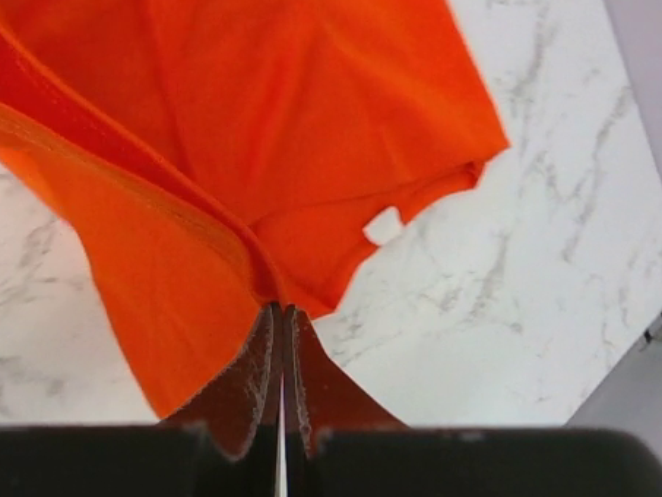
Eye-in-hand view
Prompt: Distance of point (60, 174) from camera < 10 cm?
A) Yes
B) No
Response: B

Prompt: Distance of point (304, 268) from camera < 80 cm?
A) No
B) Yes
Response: B

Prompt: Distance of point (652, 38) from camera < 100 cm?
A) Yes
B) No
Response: A

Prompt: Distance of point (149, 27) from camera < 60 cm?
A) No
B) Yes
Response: B

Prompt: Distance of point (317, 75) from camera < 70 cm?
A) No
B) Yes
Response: B

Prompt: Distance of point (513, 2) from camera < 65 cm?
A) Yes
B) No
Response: A

